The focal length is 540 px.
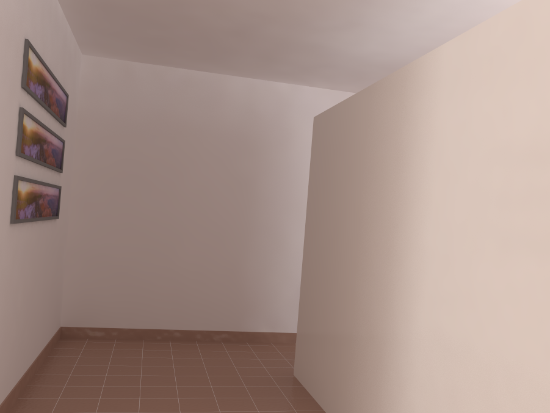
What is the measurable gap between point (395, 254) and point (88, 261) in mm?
3158

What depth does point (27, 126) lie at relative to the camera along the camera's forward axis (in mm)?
2983

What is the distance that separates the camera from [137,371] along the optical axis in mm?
3945

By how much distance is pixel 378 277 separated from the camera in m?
2.79

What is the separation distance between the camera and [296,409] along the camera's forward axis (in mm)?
3398

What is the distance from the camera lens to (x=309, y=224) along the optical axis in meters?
4.09

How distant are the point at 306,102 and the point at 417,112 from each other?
2844mm

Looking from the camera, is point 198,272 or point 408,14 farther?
point 198,272

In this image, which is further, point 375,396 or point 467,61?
point 375,396

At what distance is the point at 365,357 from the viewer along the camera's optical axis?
2.85 meters

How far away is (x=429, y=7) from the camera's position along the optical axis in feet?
10.4

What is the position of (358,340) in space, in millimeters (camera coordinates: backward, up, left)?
(-2966, -740, -462)

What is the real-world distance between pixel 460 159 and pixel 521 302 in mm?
645

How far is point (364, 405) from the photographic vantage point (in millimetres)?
2813

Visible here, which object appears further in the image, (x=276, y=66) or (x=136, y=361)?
(x=276, y=66)

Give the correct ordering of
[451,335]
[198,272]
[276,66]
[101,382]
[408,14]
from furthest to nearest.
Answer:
[198,272], [276,66], [101,382], [408,14], [451,335]

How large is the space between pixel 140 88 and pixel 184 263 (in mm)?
1639

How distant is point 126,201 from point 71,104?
961 millimetres

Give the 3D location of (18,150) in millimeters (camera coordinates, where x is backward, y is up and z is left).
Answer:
(-2800, 285, 1311)

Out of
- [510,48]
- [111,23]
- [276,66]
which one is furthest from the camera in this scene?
[276,66]

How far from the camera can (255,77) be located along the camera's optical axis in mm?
5126

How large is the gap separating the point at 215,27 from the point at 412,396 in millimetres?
2758

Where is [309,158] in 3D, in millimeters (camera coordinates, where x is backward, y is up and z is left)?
(-5281, 466, -340)
